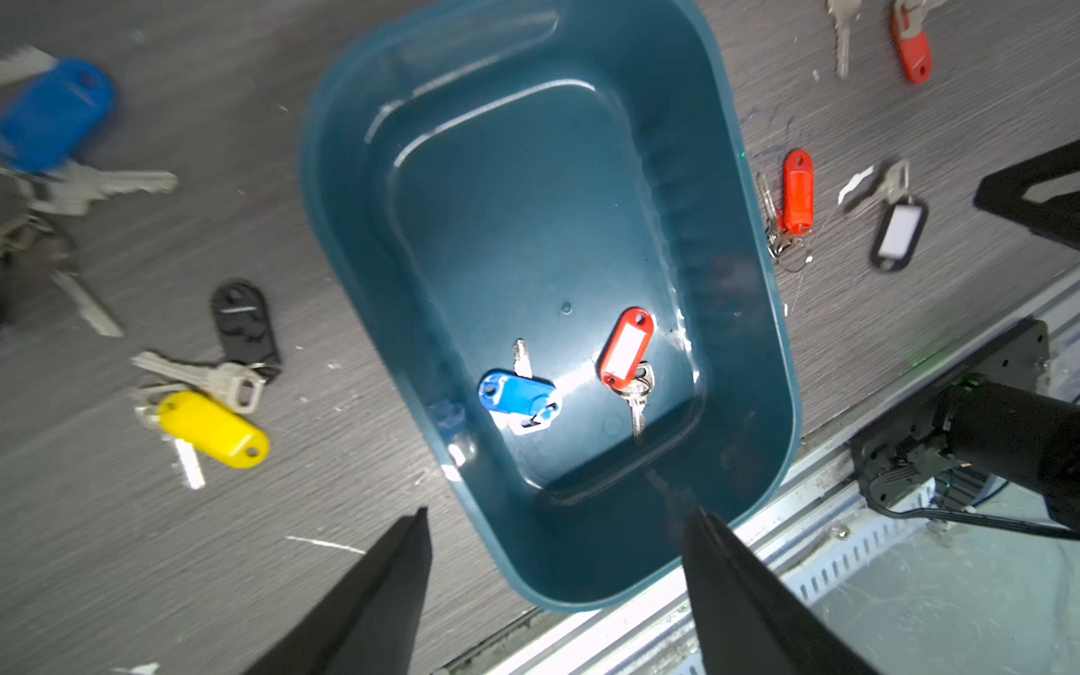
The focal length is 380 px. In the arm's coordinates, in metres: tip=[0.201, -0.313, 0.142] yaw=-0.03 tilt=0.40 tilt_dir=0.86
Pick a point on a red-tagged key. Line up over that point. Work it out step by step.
Red-tagged key: pixel (631, 336)
Going straight down, the gripper lands at: (492, 387)
Offset right in the picture: about 0.083 m
Offset up in the picture: about 0.024 m
Picture right, in the arm's axes = (cos(yaw), sin(yaw)) = (cos(-0.03), sin(-0.03)) = (1.000, -0.030)
Picture up, in the arm's axes = (-sin(yaw), cos(yaw)) = (0.030, 1.000)
Move = offset right * picture right + offset up * picture up = 0.083 * (1.000, -0.030) + 0.024 * (0.030, 1.000) = (0.084, 0.022) m
Target = tip + move = (0.201, -0.313) + (0.084, 0.022) = (0.285, -0.291) m
Distance to move = sqrt(0.084^2 + 0.022^2) = 0.087 m
Lined up already (within 0.02 m)? 0.087 >= 0.02, so no
